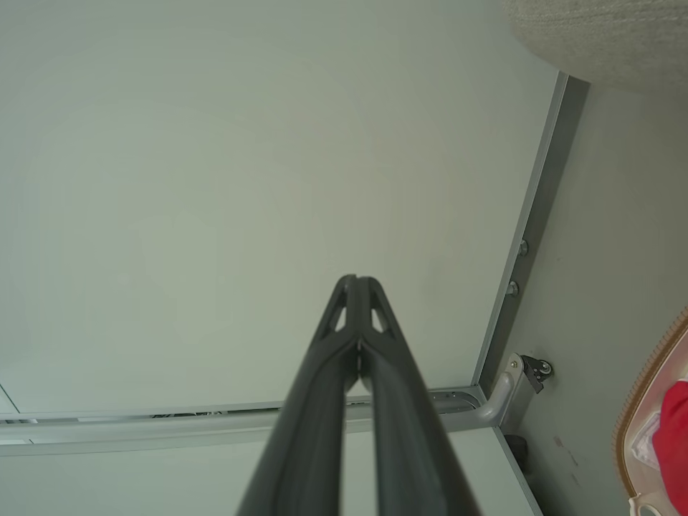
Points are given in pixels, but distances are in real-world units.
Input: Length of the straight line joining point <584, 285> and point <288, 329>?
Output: The distance is about 60.0 centimeters.
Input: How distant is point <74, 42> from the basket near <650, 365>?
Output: approx 84.7 centimeters
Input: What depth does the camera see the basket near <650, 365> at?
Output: I'd estimate 35.4 centimeters.
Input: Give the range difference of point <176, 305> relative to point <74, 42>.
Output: Just about 23.3 centimeters.
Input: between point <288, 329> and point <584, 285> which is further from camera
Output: Point <288, 329> is the farther one.
